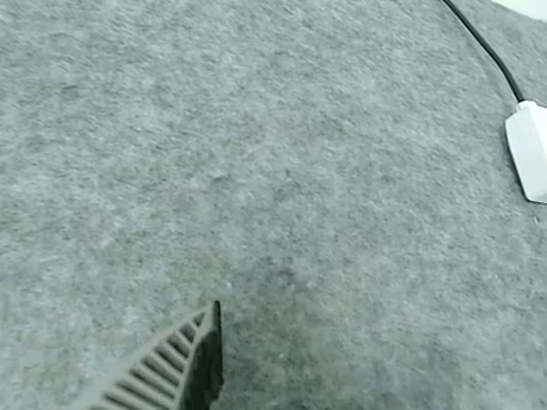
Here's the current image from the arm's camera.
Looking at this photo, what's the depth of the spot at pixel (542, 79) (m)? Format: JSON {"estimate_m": 0.358}
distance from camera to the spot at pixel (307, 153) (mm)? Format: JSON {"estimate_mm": 246}
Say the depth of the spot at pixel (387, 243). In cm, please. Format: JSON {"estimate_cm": 23.3}
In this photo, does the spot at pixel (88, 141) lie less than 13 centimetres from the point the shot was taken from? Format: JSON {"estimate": false}
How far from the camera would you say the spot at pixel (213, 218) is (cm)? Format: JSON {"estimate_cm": 20.8}
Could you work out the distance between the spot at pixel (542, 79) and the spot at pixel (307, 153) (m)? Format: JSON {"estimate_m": 0.204}
